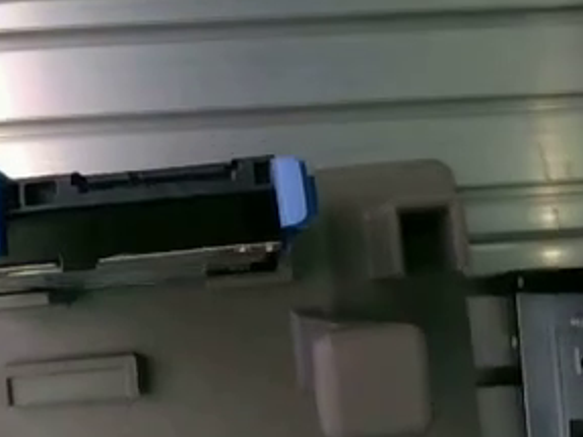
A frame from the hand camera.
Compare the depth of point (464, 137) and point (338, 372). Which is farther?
point (464, 137)

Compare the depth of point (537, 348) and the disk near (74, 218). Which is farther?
point (537, 348)

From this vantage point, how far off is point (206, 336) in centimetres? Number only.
33.7

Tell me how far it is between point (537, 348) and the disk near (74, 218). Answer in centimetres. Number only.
22.7

